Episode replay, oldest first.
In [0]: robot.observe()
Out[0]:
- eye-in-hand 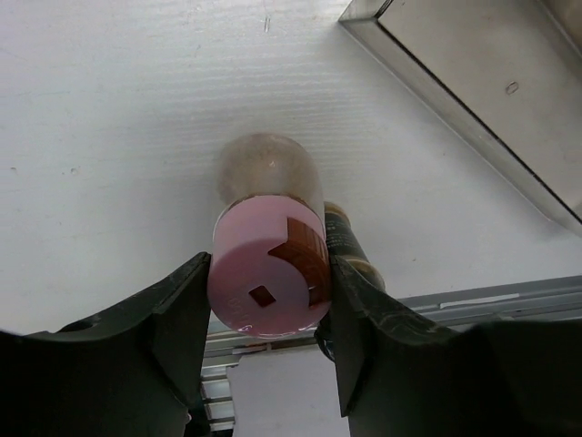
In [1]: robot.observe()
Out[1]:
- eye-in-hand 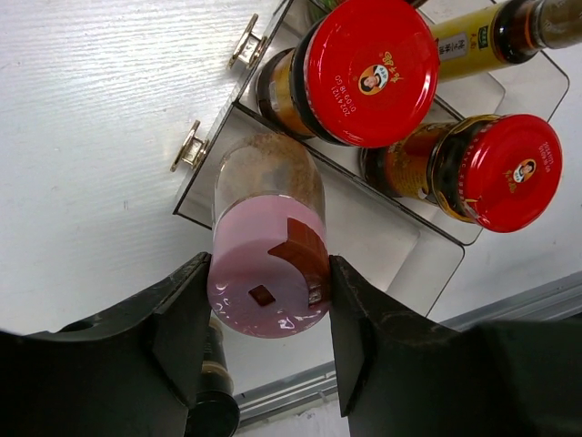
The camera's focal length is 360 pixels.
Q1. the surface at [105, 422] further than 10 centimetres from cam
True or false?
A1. False

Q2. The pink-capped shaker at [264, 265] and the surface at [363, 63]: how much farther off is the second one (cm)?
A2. 3.4

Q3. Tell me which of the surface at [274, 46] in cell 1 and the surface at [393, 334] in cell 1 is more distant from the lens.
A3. surface at [274, 46] in cell 1

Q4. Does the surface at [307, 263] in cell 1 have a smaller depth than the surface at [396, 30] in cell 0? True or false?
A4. True

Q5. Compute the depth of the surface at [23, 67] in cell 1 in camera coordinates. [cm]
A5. 23.7

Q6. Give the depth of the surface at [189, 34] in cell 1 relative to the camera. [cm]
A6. 25.8

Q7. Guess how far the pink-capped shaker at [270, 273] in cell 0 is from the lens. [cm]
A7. 12.7

